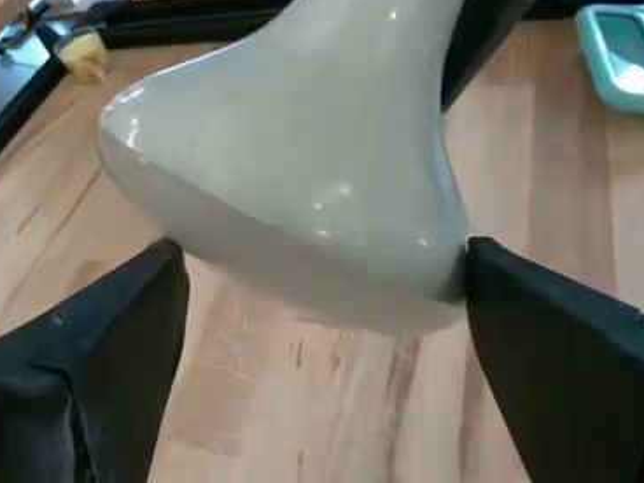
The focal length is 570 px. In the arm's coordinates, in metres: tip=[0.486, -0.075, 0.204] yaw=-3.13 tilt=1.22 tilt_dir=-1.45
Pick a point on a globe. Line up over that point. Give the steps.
Globe: pixel (291, 186)
Spot straight below the gripper: (312, 271)
Gap right in the image ~ 0.002 m
Gap up in the image ~ 0.000 m
Image right, in the arm's axes = (cos(yaw), sin(yaw)) = (cos(-3.13), sin(-3.13)) = (-1.000, -0.012)
Image up, in the arm's axes = (-sin(yaw), cos(yaw)) = (0.012, -1.000)
Move = gap right * image right + gap up * image up = 0.002 * (-1.000, -0.012) + 0.000 * (0.012, -1.000) = (-0.002, 0.000) m
Goal = tip + move = (0.486, -0.075) + (-0.002, 0.000) = (0.484, -0.075) m
Distance to move = sqrt((-0.002)**2 + 0.000**2) = 0.002 m
Lined up before the move (within 0.02 m)? 0.002 < 0.02, so yes
